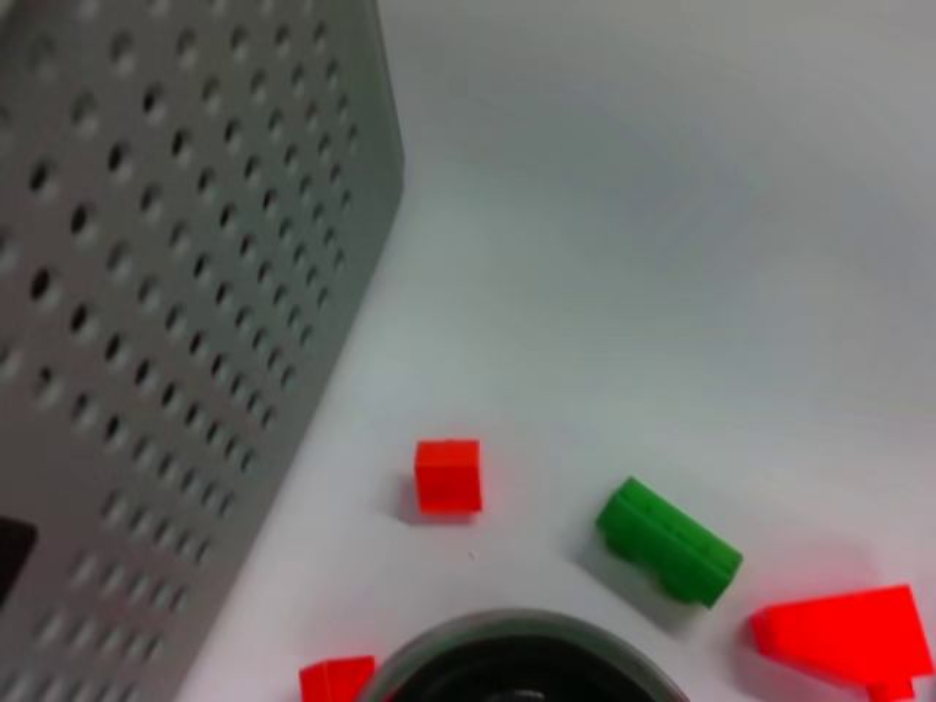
Input: Estimate the distance from the camera to the red block @ [449, 474]. [inches] Number only.
Output: 8
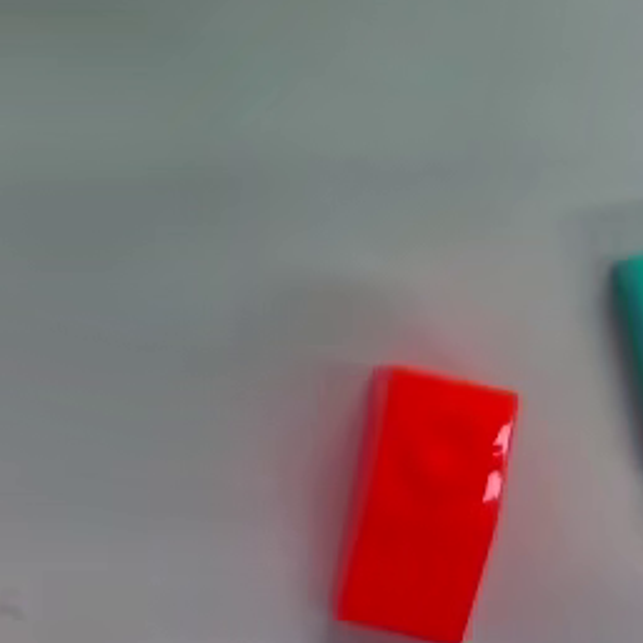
Input: Estimate the distance from the camera to the red brick @ [426, 504]. [inches] Number only.
Output: 7
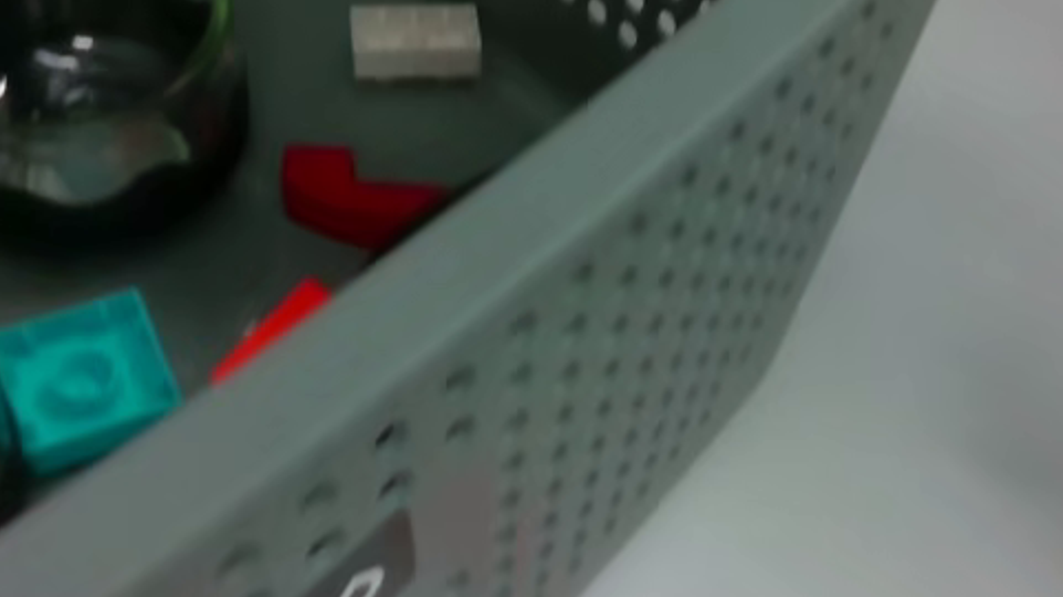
Input: Estimate the distance from the camera to the pale block @ [418, 40]. [inches] Number only.
Output: 13
